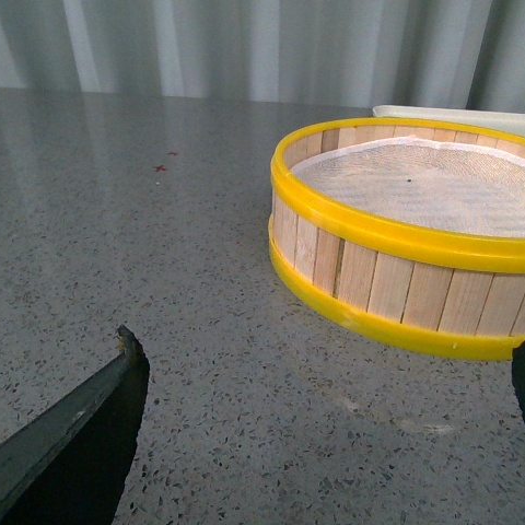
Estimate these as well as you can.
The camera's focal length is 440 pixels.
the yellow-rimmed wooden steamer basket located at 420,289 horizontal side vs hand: right
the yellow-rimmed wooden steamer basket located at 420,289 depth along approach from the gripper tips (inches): 4
